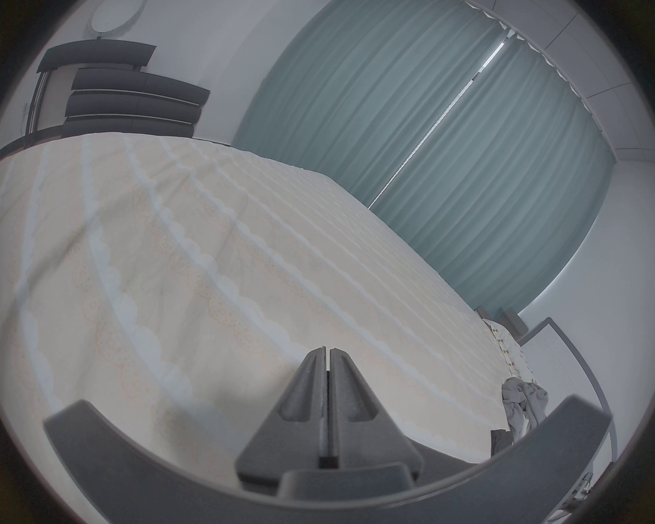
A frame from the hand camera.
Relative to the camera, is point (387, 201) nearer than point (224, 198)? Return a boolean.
False
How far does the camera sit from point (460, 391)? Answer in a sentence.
It's roughly 22.0 cm from the lens.
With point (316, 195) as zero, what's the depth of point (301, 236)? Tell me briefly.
Roughly -25.5 cm.
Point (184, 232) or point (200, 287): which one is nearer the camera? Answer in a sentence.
Point (200, 287) is in front.
